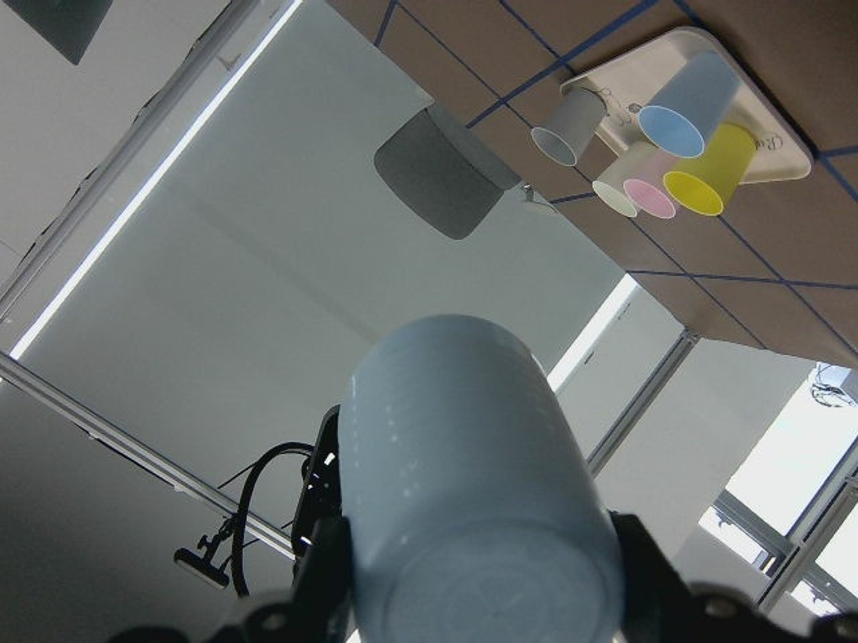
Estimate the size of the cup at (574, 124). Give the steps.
Physical span ≈ 10.3 cm
Edge pixels: (546, 154), (600, 99)
Span in the image = sqrt((600 - 546)^2 + (154 - 99)^2) = 77 px
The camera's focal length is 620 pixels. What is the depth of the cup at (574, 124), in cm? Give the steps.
Depth = focal length * physical span / span in the image = 620 * 10.3 / 77 = 82.9 cm
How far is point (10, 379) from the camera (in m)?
1.231
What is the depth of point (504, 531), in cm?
11.5
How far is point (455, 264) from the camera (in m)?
2.426
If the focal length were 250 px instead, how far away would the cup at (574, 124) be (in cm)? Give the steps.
Depth = focal length * physical span / span in the image = 250 * 10.3 / 77 = 33.4 cm
